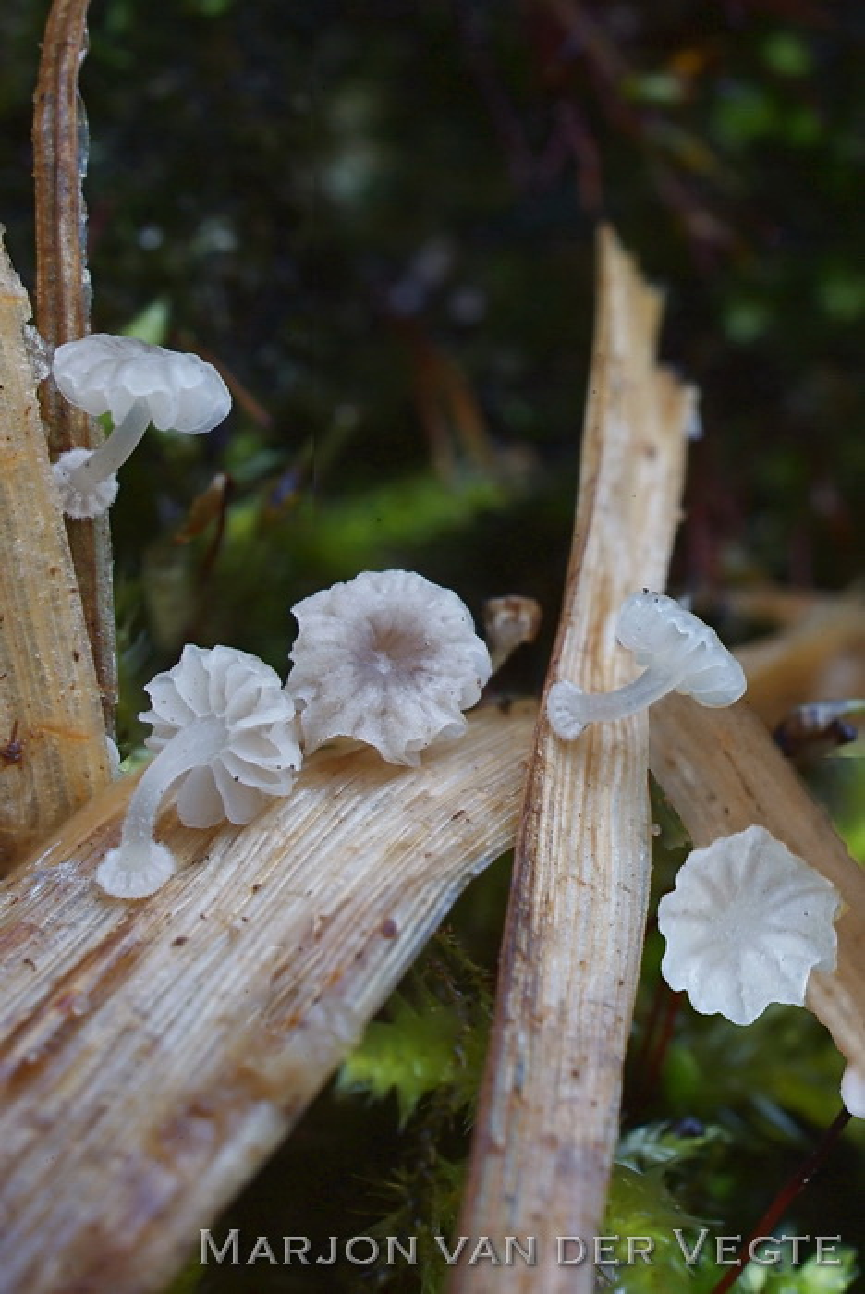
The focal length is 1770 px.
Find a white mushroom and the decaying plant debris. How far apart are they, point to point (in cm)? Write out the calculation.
White mushroom: pixel (209, 756), depth: about 4.1 cm
Decaying plant debris: pixel (581, 830), depth: about 4.2 cm
Gap in the image plane: about 0.9 cm
Depth gap = 4.2 - 4.1 = 0.1 cm
Distance = sqrt(gap in the image plane^2 + depth gap^2) = sqrt(0.9^2 + 0.1^2) = 0.9 cm
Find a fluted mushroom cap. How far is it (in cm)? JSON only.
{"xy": [387, 664], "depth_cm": 4.3}
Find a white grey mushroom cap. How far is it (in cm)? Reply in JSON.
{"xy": [747, 927], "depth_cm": 4.1}
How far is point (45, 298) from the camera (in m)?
0.045
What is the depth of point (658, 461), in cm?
5.5
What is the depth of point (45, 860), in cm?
4.2
